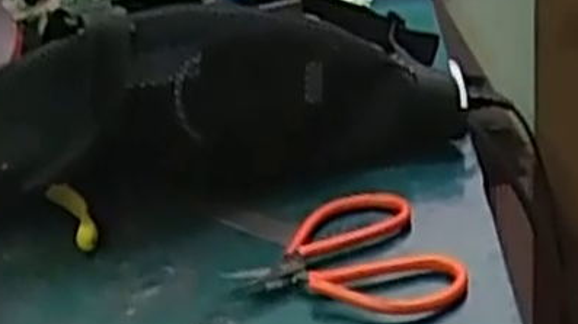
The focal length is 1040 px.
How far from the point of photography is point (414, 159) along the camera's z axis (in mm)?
583

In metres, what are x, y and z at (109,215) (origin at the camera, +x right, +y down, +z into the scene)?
(-0.096, 0.029, 0.555)

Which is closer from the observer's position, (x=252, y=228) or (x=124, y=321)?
(x=124, y=321)

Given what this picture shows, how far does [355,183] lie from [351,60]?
0.223 feet

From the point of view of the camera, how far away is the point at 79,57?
532 millimetres

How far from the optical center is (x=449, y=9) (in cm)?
78.8

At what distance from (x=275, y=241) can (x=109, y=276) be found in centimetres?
8.7

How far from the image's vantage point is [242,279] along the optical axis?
50.6cm

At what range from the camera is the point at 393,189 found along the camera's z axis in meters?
0.560

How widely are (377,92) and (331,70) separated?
2.9 cm

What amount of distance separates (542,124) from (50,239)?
1.499ft

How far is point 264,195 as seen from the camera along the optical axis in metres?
0.580

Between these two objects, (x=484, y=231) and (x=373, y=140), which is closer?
(x=484, y=231)

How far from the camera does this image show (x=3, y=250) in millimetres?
547

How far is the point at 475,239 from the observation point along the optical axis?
519 mm

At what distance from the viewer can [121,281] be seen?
527 millimetres

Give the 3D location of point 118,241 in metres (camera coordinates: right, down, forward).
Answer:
(-0.090, 0.043, 0.549)

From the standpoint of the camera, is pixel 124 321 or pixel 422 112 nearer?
pixel 124 321

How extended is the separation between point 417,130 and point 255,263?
0.129 metres

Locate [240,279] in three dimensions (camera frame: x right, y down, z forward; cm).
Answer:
(-2.3, 5.7, 50.6)

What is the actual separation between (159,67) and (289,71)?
7.6 cm
